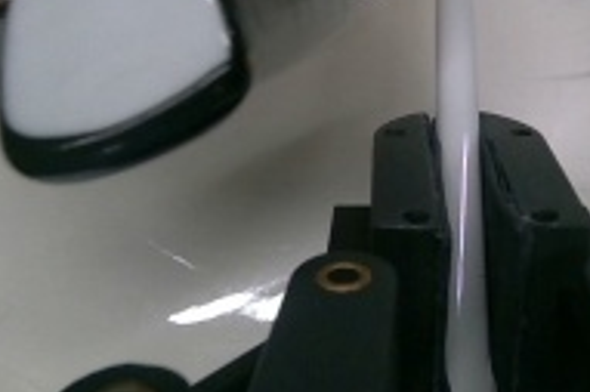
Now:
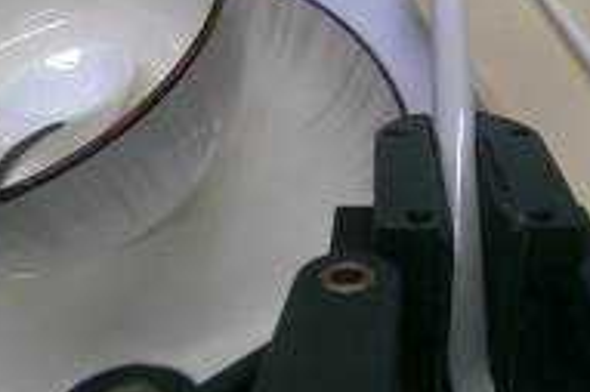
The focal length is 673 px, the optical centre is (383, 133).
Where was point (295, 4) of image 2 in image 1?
out of view
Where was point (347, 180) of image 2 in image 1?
out of view
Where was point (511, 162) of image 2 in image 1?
on the gripper
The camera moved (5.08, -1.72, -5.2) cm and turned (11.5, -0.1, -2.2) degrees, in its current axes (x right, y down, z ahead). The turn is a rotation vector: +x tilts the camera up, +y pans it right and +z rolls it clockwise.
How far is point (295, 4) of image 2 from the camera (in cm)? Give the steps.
Match in image 1: out of view, so can't triangulate
Estimated depth ~ 20.9 cm
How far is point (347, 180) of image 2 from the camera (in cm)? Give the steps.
Match in image 1: out of view, so can't triangulate
Estimated depth ~ 19.0 cm
